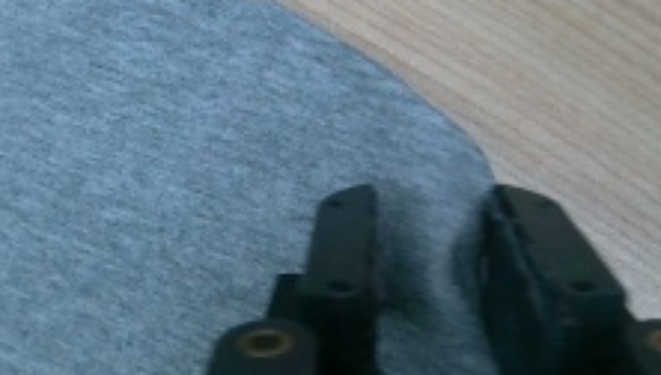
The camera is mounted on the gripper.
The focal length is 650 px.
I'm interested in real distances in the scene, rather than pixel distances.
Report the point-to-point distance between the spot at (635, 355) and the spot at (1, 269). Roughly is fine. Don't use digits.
Eleven centimetres.
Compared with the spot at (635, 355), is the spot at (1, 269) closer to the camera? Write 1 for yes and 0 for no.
0
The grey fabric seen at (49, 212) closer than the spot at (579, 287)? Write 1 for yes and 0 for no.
0
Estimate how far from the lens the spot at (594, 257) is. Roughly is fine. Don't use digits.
Eight centimetres.
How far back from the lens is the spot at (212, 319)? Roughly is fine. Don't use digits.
Ten centimetres.
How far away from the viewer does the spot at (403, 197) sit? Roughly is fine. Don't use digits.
Ten centimetres.
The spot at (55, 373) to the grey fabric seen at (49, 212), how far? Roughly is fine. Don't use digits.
Three centimetres.
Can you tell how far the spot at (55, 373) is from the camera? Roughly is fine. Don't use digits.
Ten centimetres.
